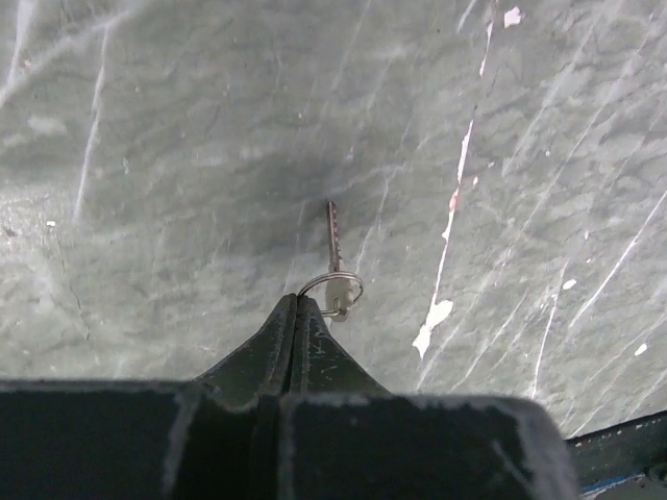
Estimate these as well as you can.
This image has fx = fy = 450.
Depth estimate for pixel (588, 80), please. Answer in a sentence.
That's 0.186 meters.
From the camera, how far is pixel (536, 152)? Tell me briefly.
About 0.193 meters from the camera.
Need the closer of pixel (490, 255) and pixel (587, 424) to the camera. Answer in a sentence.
Pixel (490, 255) is closest.
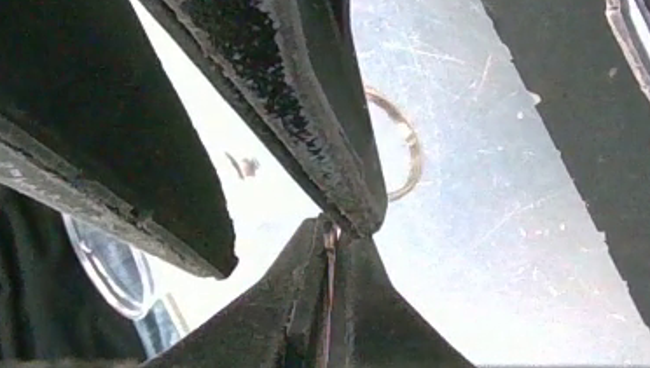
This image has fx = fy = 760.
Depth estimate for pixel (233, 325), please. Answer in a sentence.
That's 0.091 meters.
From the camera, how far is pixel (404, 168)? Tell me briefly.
About 0.347 meters from the camera.
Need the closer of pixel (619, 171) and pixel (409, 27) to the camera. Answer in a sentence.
Pixel (619, 171) is closest.
